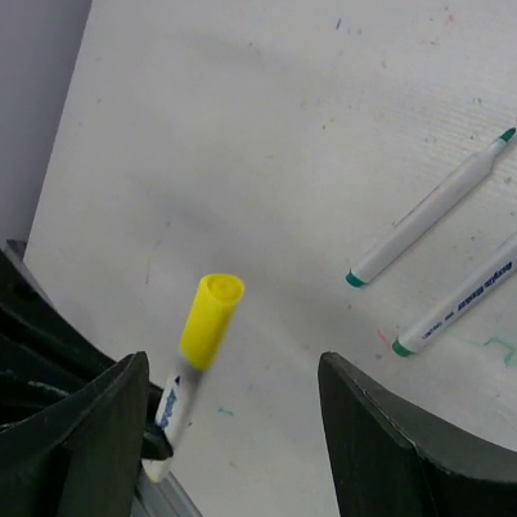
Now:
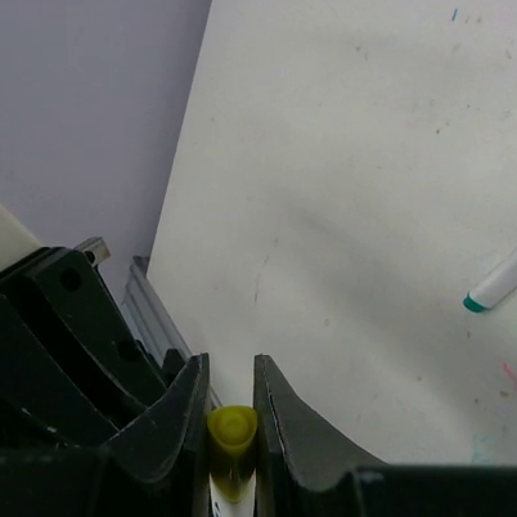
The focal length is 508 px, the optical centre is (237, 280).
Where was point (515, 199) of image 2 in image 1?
[388, 189]
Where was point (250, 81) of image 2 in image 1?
[140, 65]
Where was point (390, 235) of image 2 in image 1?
[280, 219]
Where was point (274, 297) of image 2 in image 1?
[167, 279]
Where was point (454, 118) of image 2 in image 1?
[338, 116]
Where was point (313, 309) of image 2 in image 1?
hidden
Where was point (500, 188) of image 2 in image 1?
[376, 179]
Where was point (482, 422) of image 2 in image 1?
hidden
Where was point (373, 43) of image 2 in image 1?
[265, 40]
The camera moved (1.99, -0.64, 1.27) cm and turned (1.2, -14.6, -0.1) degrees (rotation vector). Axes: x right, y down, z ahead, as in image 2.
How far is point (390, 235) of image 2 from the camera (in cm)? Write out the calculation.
In image 1: (280, 219)
Lens distortion: small
Corrected for the turn = (280, 219) rotated by (-1.2, 14.6, 0.1) degrees = (416, 227)
Disparity in x = 416 - 390 = 26 px
Pixels from centre = 416 - 237 = 179 px
Depth = (focal length * move right - pixels from centre * move ahead) / disparity = (508 * 1.99 - 179 * 1.27) / 26 = (1010.92 - 227.33) / 26 = 783.59 / 26 = 30.1 cm
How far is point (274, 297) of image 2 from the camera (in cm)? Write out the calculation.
In image 1: (167, 279)
Lens distortion: small
Corrected for the turn = (167, 279) rotated by (-1.2, 14.6, 0.1) degrees = (297, 290)
Disparity in x = 297 - 274 = 23 px
Pixels from centre = 297 - 237 = 60 px
Depth = (focal length * move right - pixels from centre * move ahead) / disparity = (508 * 1.99 - 60 * 1.27) / 23 = (1010.92 - 76.2) / 23 = 934.72 / 23 = 40.6 cm
